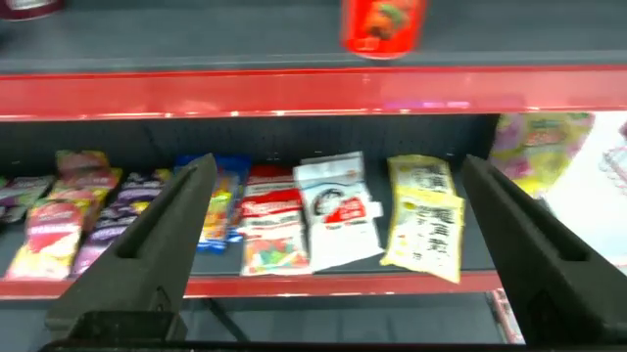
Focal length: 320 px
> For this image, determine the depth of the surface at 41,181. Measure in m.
0.752 meters
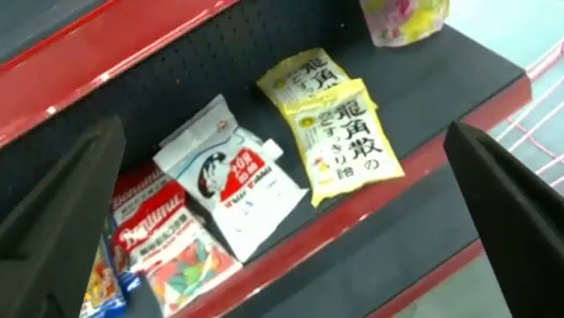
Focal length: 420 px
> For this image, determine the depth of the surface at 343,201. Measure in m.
0.597 meters
